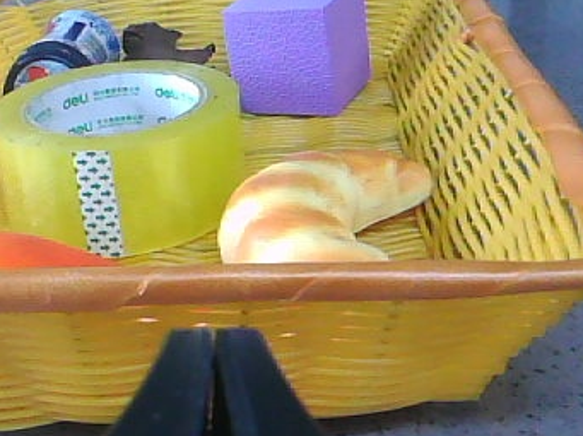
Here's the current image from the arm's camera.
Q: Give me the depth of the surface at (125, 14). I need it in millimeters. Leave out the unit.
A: 530
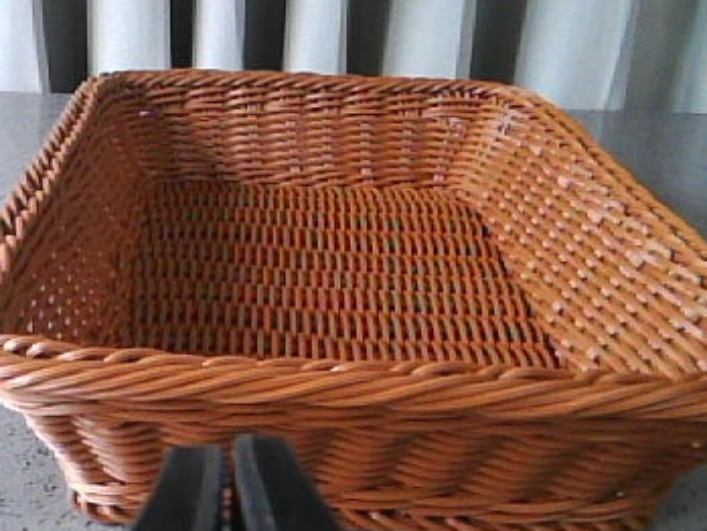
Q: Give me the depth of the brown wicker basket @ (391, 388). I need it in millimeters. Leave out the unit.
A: 248
